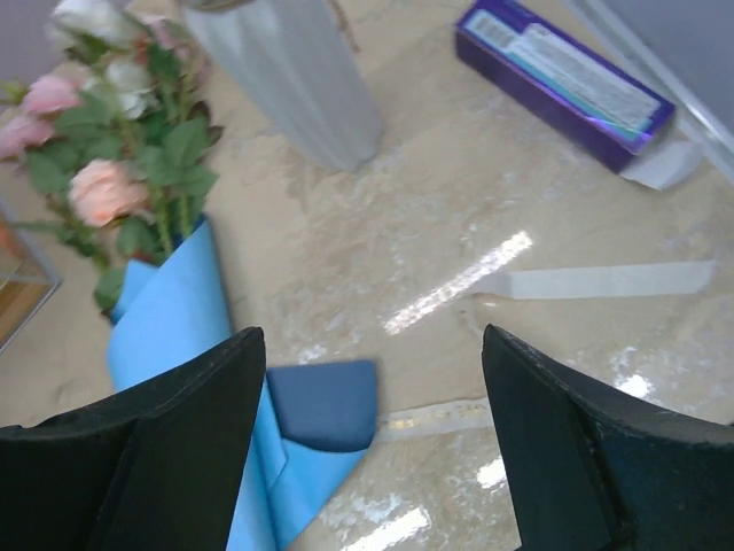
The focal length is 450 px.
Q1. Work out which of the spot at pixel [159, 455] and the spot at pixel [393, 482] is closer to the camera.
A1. the spot at pixel [159, 455]

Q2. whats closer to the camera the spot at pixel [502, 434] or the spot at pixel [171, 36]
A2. the spot at pixel [502, 434]

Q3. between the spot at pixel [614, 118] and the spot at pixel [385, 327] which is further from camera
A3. the spot at pixel [385, 327]

